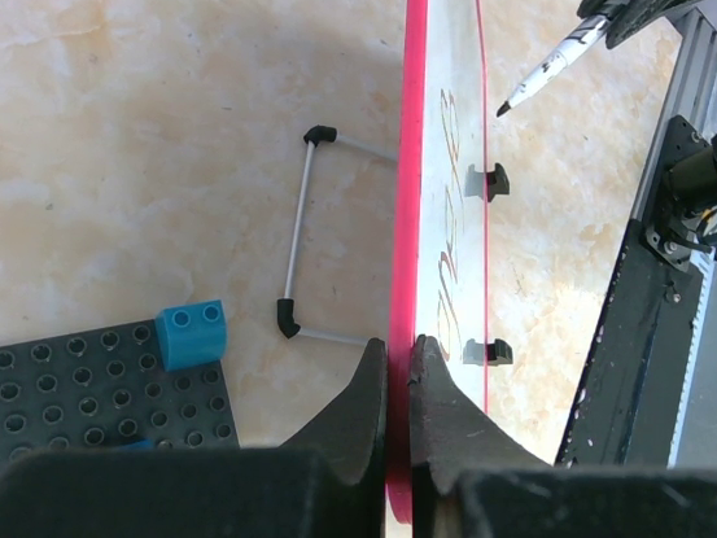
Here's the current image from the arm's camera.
Please determine how far apart the blue brick at pixel x=191, y=335 and the dark studded baseplate at pixel x=39, y=409 are.
Options: 8.1 centimeters | 1.0 centimeters | 2.0 centimeters | 4.0 centimeters
=> 8.1 centimeters
Point x=387, y=49 or point x=53, y=324, which one's closer?
Options: point x=387, y=49 | point x=53, y=324
=> point x=53, y=324
Measure point x=34, y=187 to point x=53, y=324, straight line.
Options: 4.2 centimeters | 7.9 centimeters | 2.2 centimeters
=> 7.9 centimeters
Which is farther out, the blue brick at pixel x=191, y=335 or point x=183, y=221?
Options: the blue brick at pixel x=191, y=335 | point x=183, y=221
=> point x=183, y=221
the dark studded baseplate at pixel x=39, y=409 or point x=680, y=141 nearer to camera
Options: point x=680, y=141 | the dark studded baseplate at pixel x=39, y=409
=> the dark studded baseplate at pixel x=39, y=409
